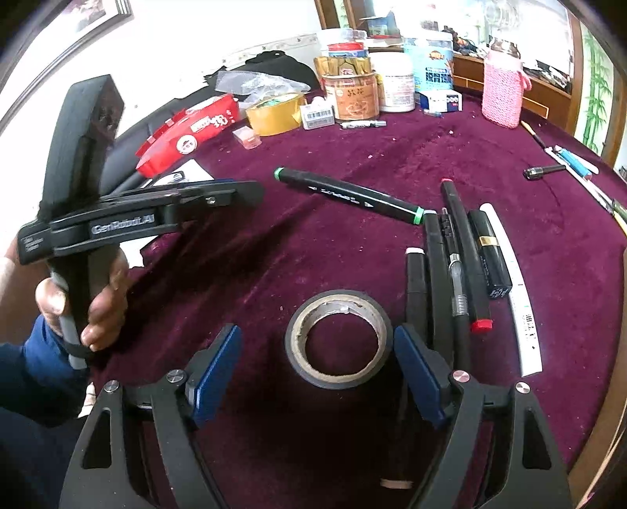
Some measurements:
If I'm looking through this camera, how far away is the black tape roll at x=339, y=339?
About 14.1 centimeters.
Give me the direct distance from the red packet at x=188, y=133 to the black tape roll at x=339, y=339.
About 86.9 centimeters.
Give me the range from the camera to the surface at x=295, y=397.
About 12.4 centimeters.
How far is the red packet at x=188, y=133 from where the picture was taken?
About 67.4 centimeters.
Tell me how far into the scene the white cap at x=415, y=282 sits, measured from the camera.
About 13.9 centimeters.
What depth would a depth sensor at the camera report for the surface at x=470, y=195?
About 19.1 centimeters.
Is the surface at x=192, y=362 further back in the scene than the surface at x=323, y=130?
No.
